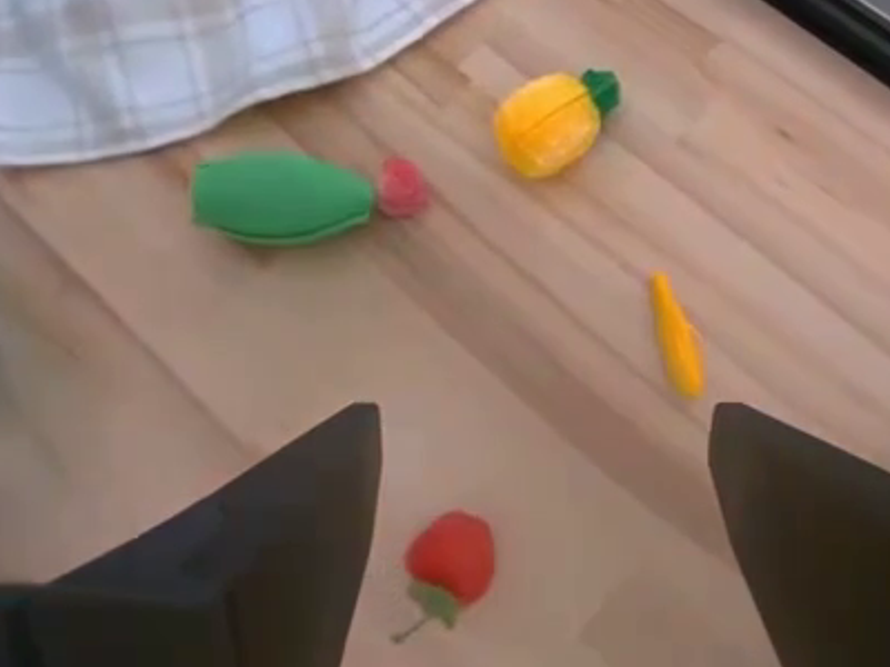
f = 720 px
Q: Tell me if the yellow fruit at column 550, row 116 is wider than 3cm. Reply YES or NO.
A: YES
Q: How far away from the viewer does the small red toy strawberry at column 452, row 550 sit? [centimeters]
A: 32.2
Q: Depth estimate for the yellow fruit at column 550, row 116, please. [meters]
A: 0.366
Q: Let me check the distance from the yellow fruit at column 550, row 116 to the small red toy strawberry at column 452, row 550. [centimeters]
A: 21.5
